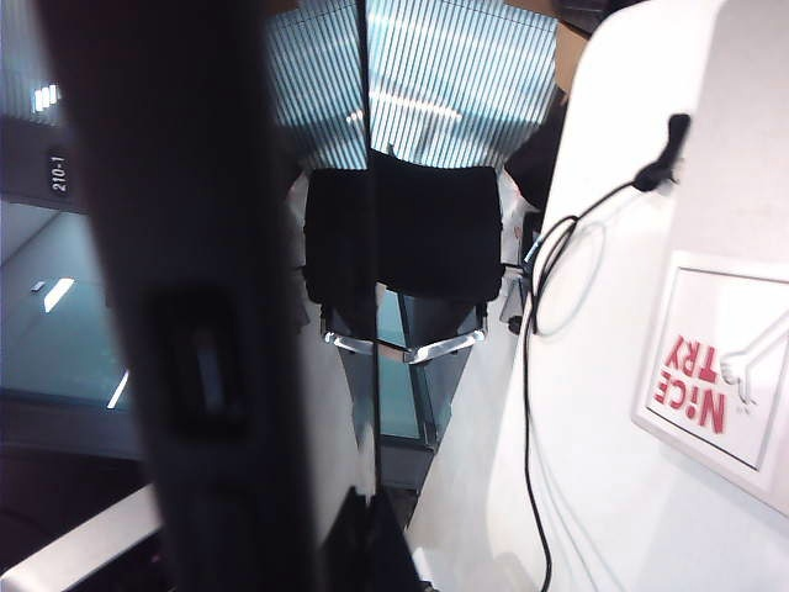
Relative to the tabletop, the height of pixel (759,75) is two centimetres.
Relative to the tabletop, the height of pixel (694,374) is two centimetres.
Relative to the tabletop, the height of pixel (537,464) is zero centimetres.
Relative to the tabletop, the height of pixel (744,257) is two centimetres.
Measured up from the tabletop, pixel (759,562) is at zero centimetres.
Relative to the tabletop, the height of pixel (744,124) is two centimetres.
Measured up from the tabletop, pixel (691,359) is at two centimetres.
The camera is twenty-one centimetres above the tabletop.
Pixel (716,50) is two centimetres above the tabletop.
